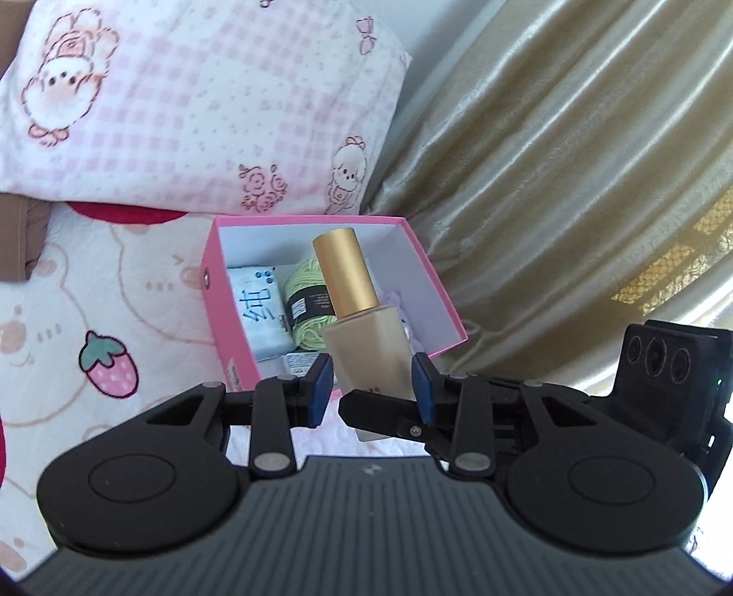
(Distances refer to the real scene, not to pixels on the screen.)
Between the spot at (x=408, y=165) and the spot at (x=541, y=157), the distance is 29.6 centimeters.
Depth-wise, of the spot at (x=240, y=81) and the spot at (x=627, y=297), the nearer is the spot at (x=240, y=81).
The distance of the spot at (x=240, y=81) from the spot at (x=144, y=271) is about 27.2 centimeters.
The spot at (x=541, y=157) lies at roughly 60.1 centimeters from the camera.
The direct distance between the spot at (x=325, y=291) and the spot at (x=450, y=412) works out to 31.3 centimeters.
